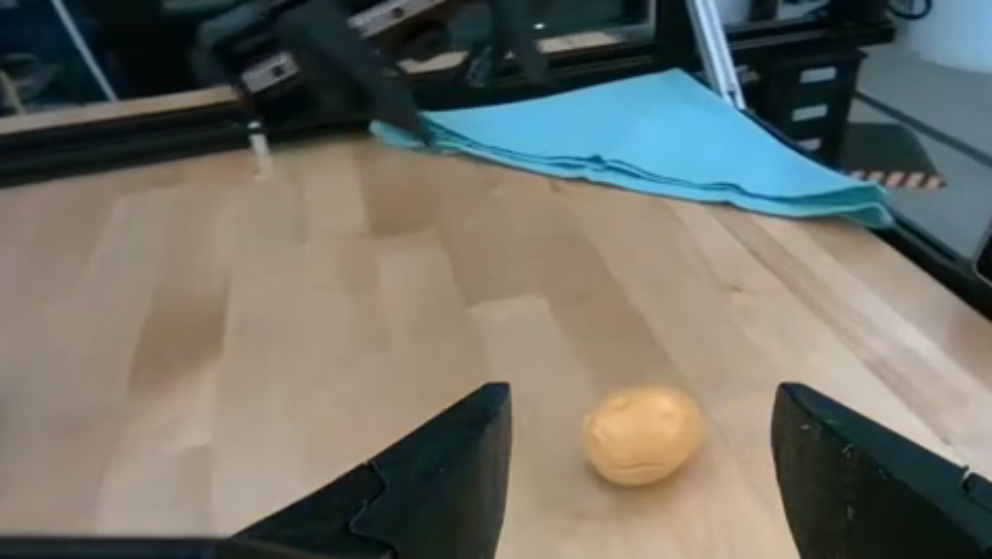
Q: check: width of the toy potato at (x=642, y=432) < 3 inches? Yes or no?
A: Yes.
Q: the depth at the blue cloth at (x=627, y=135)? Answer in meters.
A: 0.567 meters.
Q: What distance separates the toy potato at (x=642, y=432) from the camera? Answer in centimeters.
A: 28.9 centimeters.
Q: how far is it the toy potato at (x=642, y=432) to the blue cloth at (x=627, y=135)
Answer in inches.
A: 13.4 inches.
